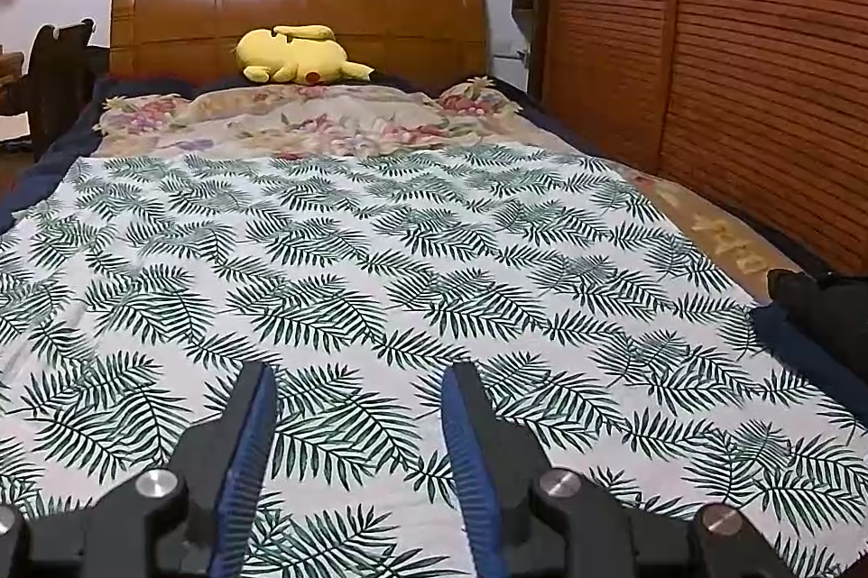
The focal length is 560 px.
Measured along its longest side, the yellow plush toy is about 0.38 m.
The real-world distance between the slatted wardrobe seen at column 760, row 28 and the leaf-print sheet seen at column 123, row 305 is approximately 1.22 m.
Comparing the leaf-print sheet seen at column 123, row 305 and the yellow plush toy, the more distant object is the yellow plush toy.
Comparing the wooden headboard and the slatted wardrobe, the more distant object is the wooden headboard.
